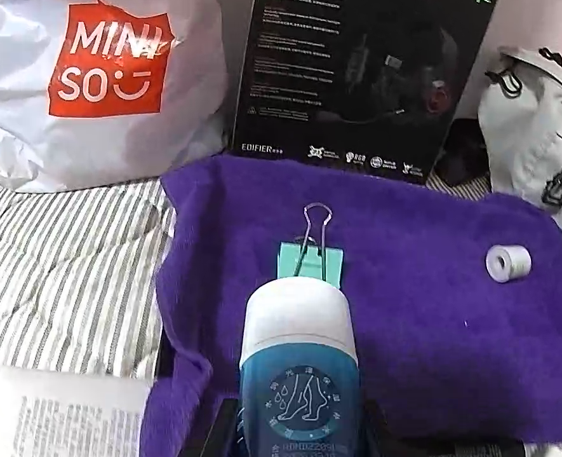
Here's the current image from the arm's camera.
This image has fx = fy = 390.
measured depth of the purple towel at (433, 327):
239 mm
measured depth of the teal binder clip at (310, 260):
249 mm
measured depth of the black headset box at (357, 60):
322 mm
measured depth of the blue-and-white stick bottle at (297, 398):
87 mm
measured depth of the newspaper at (63, 442):
148 mm
measured depth of point (176, 24):
225 mm
distance to point (468, 181) minus distance to the Miniso bag at (96, 54):
211 mm
distance camera to the small white roll at (509, 263):
279 mm
